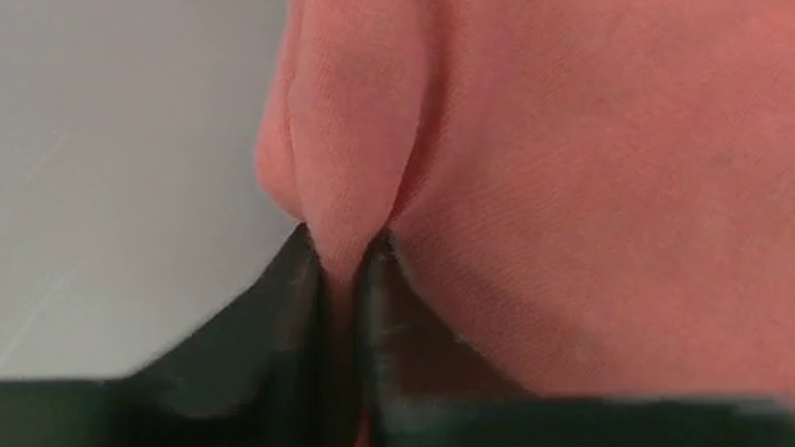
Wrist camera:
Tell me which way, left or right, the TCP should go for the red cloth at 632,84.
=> Right
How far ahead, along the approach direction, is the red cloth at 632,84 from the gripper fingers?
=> 31 mm
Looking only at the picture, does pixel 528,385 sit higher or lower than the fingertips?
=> Lower
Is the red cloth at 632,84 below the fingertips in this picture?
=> No
